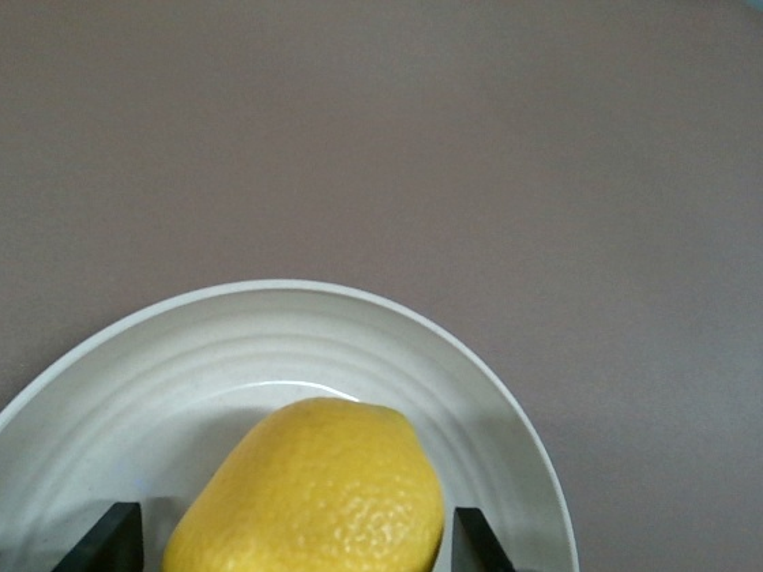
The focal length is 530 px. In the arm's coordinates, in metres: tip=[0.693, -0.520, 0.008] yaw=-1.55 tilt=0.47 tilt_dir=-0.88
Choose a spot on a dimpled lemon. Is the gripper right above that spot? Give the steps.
Dimpled lemon: at (307, 533)
Where the gripper would land: (298, 532)
Offset right in the image: about -0.014 m
Offset up in the image: about 0.007 m
Image right, in the arm's axes = (cos(yaw), sin(yaw)) = (cos(-1.55), sin(-1.55)) = (0.021, -1.000)
Image up, in the arm's axes = (-sin(yaw), cos(yaw)) = (1.000, 0.021)
Move = offset right * image right + offset up * image up = -0.014 * (0.021, -1.000) + 0.007 * (1.000, 0.021) = (0.007, 0.014) m
Goal = tip + move = (0.693, -0.520) + (0.007, 0.014) = (0.700, -0.506) m
Distance to move = sqrt(0.007^2 + 0.014^2) = 0.016 m
Lined up (within 0.02 m)? 0.016 < 0.02, so yes
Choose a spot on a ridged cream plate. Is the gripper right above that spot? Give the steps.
Ridged cream plate: at (301, 342)
Where the gripper would land: (298, 532)
Offset right in the image: about 0.000 m
Offset up in the image: about 0.059 m
Image right, in the arm's axes = (cos(yaw), sin(yaw)) = (cos(-1.55), sin(-1.55)) = (0.021, -1.000)
Image up, in the arm's axes = (-sin(yaw), cos(yaw)) = (1.000, 0.021)
Move = offset right * image right + offset up * image up = 0.000 * (0.021, -1.000) + 0.059 * (1.000, 0.021) = (0.059, 0.001) m
Goal = tip + move = (0.693, -0.520) + (0.059, 0.001) = (0.752, -0.519) m
Distance to move = sqrt(0.059^2 + 0.001^2) = 0.059 m
Lined up (within 0.02 m)? 0.059 >= 0.02, so no
